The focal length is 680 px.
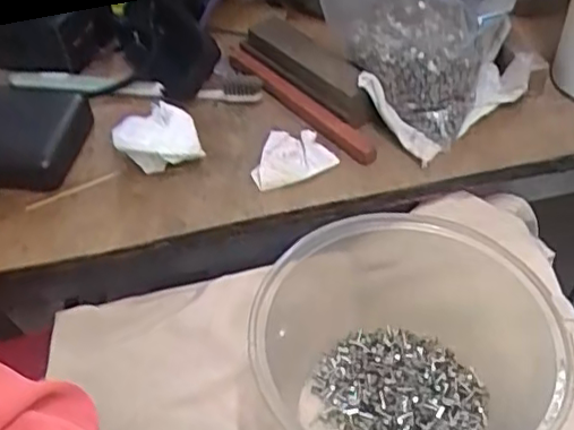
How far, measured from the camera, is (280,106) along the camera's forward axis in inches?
19.09

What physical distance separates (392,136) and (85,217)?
0.667ft

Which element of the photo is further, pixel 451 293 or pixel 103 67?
pixel 103 67

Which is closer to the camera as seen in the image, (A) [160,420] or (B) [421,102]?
(A) [160,420]

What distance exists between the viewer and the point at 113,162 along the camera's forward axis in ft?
1.509

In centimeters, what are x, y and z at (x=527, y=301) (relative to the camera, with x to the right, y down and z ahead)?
(11.6, 4.2, 32.5)

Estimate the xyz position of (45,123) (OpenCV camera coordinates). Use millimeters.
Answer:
(-155, -59, 448)

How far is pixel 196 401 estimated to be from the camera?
0.363 m

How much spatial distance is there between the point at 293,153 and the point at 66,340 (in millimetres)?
177

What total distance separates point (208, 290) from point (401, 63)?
19.1cm

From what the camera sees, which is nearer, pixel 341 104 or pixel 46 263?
pixel 46 263

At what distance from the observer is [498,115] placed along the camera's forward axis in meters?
0.464

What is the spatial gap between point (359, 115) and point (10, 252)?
0.232m

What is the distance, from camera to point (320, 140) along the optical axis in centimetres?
45.4

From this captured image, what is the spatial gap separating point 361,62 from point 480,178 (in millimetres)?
109

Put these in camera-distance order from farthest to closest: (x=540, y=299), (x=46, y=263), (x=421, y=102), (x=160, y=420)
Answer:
(x=421, y=102) → (x=46, y=263) → (x=160, y=420) → (x=540, y=299)

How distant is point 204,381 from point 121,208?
0.411 feet

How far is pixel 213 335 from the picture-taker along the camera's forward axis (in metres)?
0.386

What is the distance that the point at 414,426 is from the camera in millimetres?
350

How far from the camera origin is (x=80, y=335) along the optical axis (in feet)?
1.321

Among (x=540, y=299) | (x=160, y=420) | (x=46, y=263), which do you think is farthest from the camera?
(x=46, y=263)

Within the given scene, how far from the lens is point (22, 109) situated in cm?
45.5

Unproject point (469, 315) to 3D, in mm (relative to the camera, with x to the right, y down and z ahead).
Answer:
(101, 56, 375)
